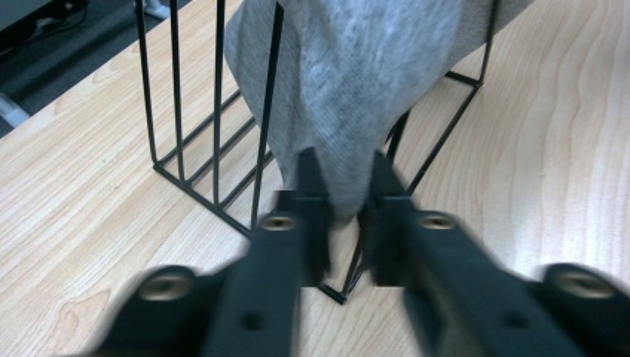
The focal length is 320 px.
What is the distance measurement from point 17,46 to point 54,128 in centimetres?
182.2

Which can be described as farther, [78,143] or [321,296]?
[78,143]

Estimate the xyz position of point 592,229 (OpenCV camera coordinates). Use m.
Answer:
(0.156, 0.029, 0.180)

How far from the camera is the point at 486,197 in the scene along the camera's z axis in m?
0.197

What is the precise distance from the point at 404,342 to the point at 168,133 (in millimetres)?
218

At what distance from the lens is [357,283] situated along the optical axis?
0.177 meters

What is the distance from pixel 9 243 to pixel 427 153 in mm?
282

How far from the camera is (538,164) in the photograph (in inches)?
8.08

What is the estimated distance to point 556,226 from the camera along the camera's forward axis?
183 mm

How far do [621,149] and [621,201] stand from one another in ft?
0.134

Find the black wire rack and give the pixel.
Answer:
(216, 134)

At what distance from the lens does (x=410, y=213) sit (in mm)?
78

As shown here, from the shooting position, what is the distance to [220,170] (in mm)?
227

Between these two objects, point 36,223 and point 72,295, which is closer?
point 72,295

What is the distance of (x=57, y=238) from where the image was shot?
0.209 meters

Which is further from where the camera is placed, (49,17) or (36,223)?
(49,17)

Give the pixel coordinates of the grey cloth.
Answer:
(357, 89)

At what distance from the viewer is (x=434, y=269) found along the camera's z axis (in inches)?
2.39

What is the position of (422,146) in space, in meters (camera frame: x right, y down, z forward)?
(0.074, -0.022, 0.221)
